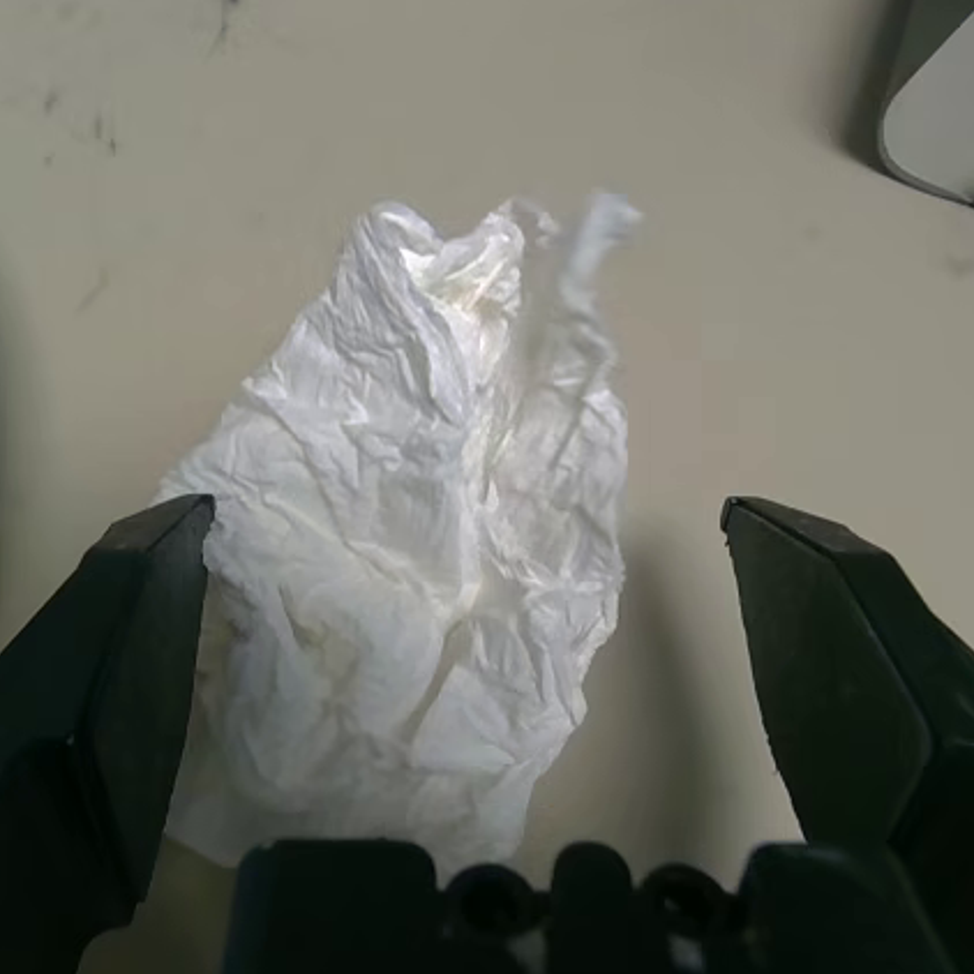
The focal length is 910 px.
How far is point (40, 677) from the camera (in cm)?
8.1
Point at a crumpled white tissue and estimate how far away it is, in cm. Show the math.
Location: (441, 543)
Edges: (214, 523), (618, 538)
Apparent size = √((618 - 214)² + (538 - 523)²) = 404 px
Physical size ≈ 5.5 cm
Distance from the camera = focal length · physical size / apparent size = 910 · 5.5 / 404 = 12.4 cm
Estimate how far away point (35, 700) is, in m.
0.078
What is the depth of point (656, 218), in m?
0.180
